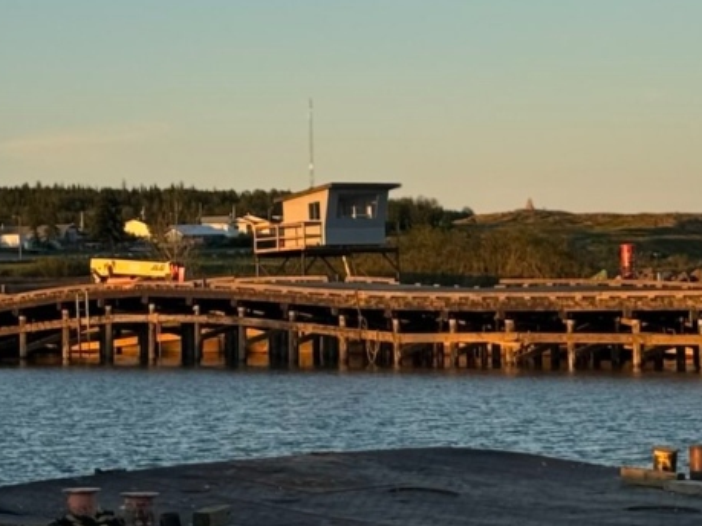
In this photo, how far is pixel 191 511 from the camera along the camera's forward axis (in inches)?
906

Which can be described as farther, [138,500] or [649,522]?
[649,522]

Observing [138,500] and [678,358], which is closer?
[138,500]

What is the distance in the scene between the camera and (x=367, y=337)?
79.2 m

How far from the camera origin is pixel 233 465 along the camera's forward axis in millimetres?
28421

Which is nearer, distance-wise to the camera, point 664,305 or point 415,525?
point 415,525

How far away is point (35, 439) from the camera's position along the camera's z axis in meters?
48.1

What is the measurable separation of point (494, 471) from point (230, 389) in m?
39.7

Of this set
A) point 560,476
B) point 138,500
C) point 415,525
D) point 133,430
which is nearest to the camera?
point 138,500

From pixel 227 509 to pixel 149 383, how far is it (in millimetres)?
52726

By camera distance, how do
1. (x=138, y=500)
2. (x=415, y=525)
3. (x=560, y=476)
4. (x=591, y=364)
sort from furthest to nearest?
(x=591, y=364)
(x=560, y=476)
(x=415, y=525)
(x=138, y=500)

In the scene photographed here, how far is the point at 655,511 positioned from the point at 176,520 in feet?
23.2

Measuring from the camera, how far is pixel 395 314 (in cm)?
7880

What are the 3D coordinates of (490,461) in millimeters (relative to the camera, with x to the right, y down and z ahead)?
(2014, 2865, 30130)

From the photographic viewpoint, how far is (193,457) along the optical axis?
43.5 m

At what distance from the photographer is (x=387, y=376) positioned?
241ft

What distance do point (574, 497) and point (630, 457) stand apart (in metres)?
16.1

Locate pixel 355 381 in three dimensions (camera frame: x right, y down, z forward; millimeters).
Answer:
(157, 4050, 71193)

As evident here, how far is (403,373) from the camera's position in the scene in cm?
7499

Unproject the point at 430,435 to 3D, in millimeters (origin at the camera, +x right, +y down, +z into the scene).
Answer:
(1871, 4047, 48993)

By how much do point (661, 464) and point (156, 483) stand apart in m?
6.81

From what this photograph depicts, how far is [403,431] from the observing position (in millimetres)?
50122

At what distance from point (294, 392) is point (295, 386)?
3.31m
